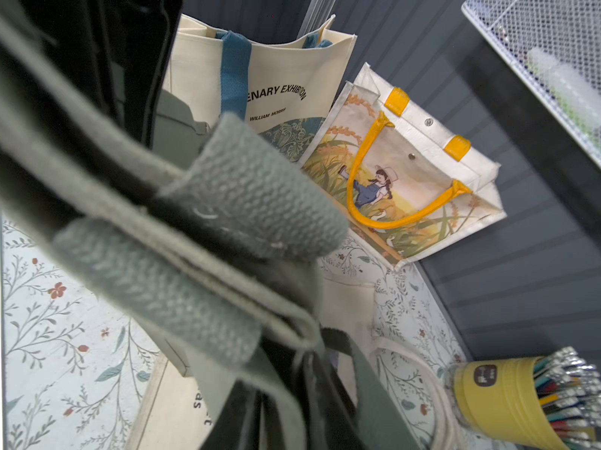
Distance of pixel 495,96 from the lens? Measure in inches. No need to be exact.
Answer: 19 in
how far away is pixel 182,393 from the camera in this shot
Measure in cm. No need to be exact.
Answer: 31 cm
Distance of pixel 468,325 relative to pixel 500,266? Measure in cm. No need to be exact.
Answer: 15 cm
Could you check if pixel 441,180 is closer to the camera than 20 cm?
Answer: nope
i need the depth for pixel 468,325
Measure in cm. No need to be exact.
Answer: 59 cm
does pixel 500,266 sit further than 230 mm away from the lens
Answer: yep
